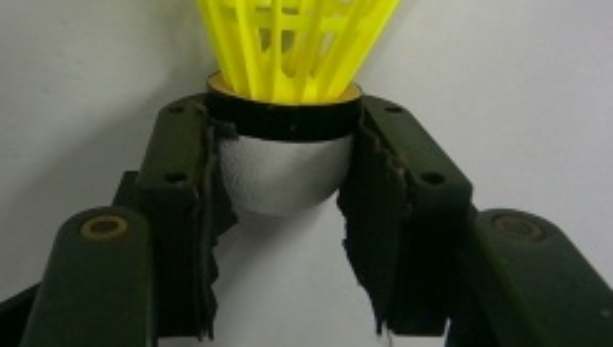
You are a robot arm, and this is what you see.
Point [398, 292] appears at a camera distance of 8 cm.
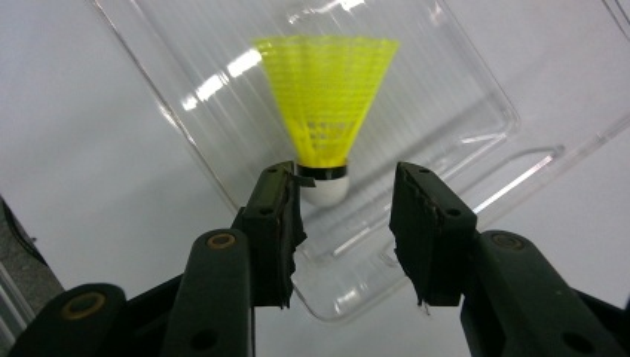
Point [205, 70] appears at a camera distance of 18 cm.
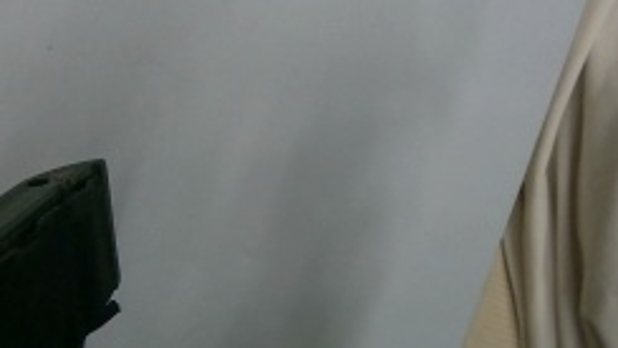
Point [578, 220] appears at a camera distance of 22 cm.
